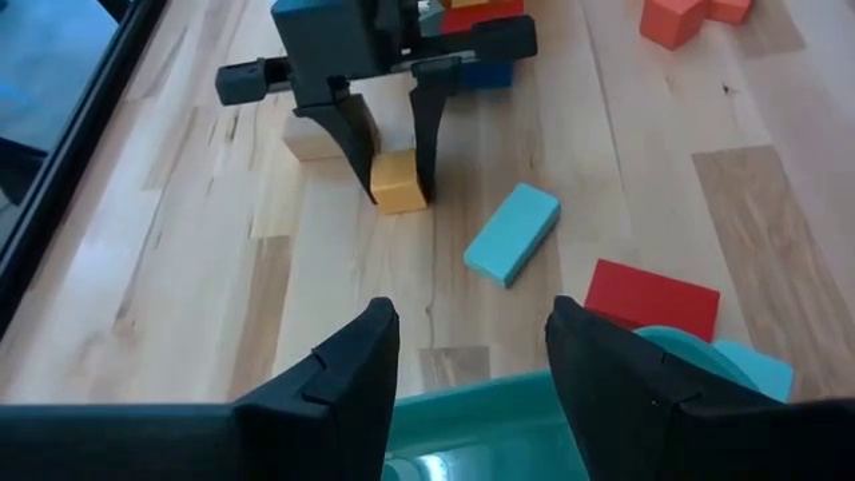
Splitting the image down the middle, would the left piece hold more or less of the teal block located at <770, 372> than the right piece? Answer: less
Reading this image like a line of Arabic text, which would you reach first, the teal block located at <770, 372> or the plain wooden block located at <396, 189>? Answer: the teal block
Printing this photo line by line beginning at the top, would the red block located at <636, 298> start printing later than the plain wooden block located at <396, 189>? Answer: yes
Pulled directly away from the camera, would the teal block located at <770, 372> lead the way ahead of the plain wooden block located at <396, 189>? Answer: no
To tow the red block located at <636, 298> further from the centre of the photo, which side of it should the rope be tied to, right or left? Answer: right
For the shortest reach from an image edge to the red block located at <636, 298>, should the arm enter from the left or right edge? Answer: right
